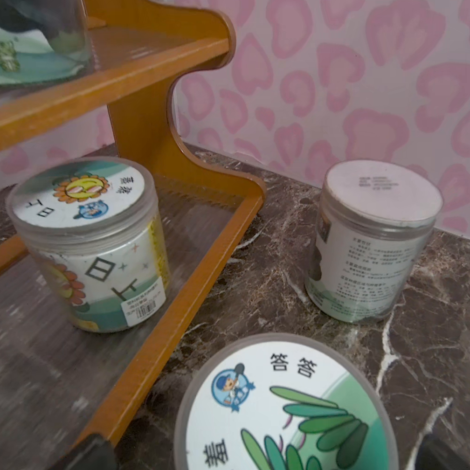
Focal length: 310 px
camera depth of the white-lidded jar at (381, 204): 0.21 m
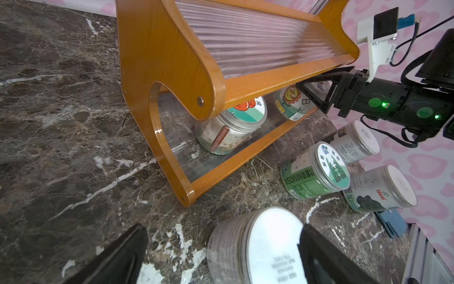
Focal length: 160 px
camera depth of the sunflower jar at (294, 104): 0.35 m
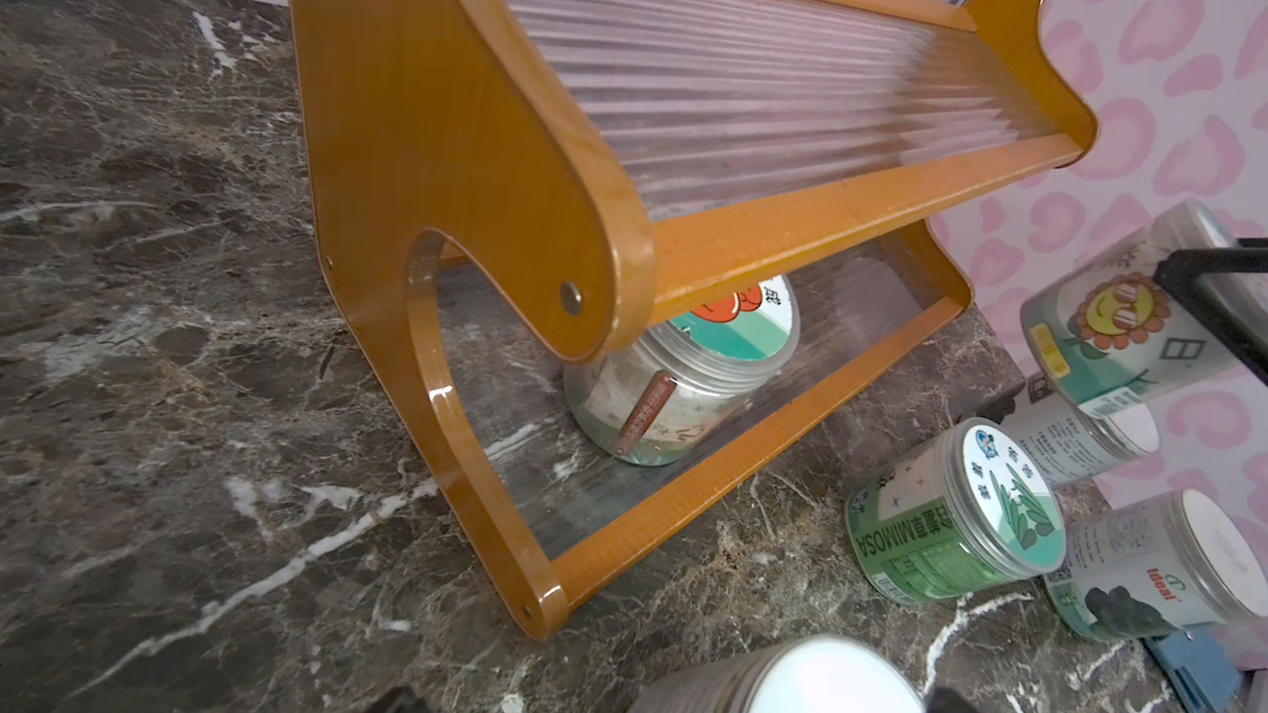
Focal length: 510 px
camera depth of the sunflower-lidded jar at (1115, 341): 0.27 m
